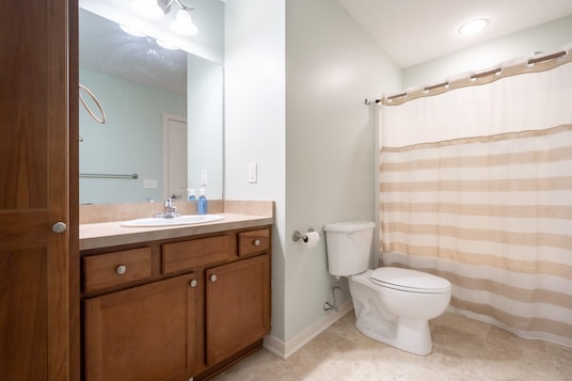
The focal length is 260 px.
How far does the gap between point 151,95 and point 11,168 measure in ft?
3.22

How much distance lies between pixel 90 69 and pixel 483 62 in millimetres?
2886

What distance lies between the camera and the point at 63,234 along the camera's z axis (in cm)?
84

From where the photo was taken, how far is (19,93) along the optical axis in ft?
2.57

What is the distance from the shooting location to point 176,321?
3.65ft

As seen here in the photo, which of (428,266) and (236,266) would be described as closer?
(236,266)

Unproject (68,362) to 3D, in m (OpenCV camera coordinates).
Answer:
(-0.67, 0.54, 0.84)

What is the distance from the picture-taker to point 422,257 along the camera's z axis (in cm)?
199

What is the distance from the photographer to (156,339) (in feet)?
3.47

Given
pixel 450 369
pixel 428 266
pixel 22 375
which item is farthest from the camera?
pixel 428 266

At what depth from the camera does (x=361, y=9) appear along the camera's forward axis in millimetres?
1908

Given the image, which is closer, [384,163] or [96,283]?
[96,283]

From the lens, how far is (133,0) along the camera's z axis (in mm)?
1492

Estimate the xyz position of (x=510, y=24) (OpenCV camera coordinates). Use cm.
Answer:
(178, -131, 194)

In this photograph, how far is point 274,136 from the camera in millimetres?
1536

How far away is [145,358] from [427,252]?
1933 millimetres

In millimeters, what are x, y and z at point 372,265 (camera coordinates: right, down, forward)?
(803, 685, 2250)

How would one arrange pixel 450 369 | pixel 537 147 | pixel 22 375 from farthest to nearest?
pixel 537 147, pixel 450 369, pixel 22 375

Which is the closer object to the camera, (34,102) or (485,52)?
(34,102)

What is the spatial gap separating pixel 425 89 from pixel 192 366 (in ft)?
7.65

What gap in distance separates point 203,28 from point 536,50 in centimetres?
254

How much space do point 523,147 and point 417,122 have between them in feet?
2.36

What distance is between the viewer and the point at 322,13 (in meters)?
1.76
